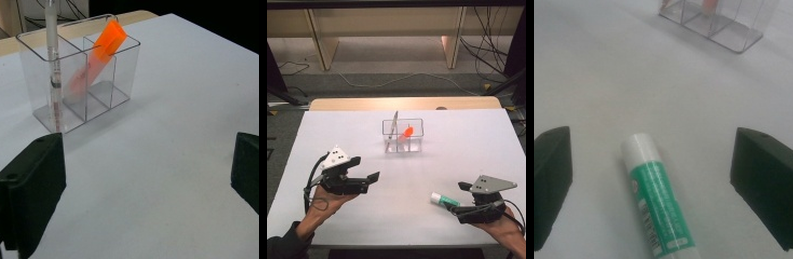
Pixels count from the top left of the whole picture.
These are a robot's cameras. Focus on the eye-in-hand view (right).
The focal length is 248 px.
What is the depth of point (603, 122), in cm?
22.2
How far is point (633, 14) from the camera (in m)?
0.333
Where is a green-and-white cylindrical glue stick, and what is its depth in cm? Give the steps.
Position in the image: (656, 202)
Edge pixels: (639, 209), (673, 195)
Size in pixels = sqrt((673 - 639)^2 + (209 - 195)^2) = 37 px
Actual size ≈ 2.4 cm
Distance = focal length * actual size / size in pixels = 248 * 2.4 / 37 = 16.1 cm
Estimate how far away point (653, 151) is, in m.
0.176
